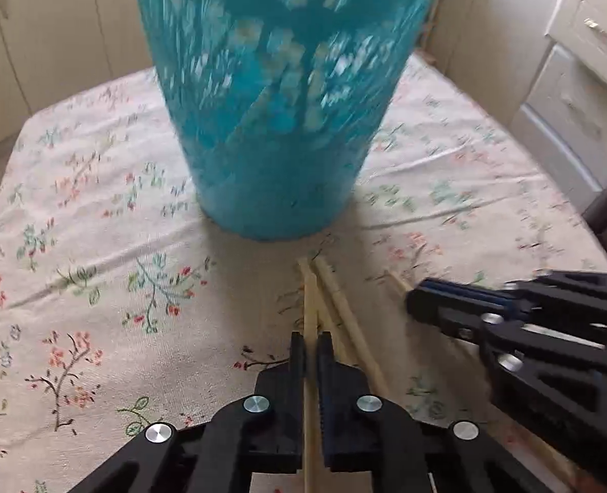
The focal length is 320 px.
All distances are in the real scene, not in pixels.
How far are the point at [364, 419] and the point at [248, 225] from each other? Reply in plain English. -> That's roughly 119 mm.
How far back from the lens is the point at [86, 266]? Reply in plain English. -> Maybe 155 mm.
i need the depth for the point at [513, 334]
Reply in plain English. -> Estimated at 99 mm.
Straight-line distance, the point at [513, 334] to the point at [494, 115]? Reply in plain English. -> 981 mm
